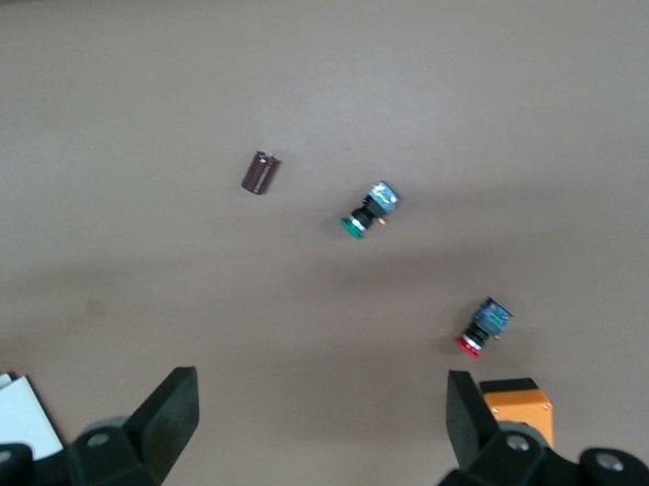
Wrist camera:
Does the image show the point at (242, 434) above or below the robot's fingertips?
The point at (242, 434) appears below the robot's fingertips in the image.
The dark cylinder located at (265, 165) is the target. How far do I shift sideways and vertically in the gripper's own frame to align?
Move 99 millimeters to the left and 91 millimeters up.
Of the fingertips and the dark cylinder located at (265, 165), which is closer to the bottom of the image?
The fingertips are closer to the bottom edge than the dark cylinder located at (265, 165).
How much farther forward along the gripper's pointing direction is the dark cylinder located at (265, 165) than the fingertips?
391 millimeters or so.
